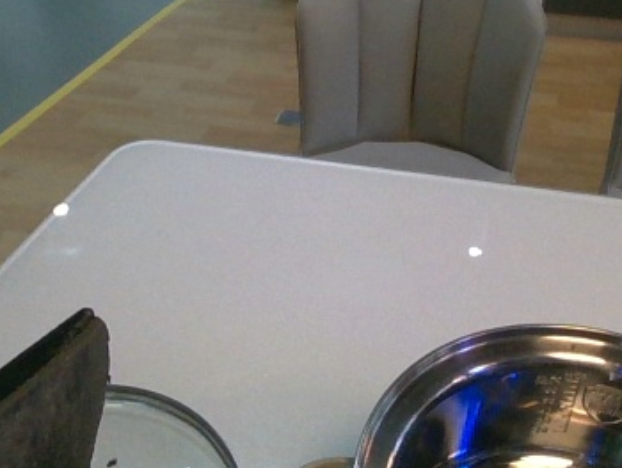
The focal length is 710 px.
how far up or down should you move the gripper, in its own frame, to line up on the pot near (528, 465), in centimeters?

27.1 centimeters down

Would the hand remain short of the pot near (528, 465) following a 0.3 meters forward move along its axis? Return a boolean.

False

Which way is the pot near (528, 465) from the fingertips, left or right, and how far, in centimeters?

10.5 centimeters right

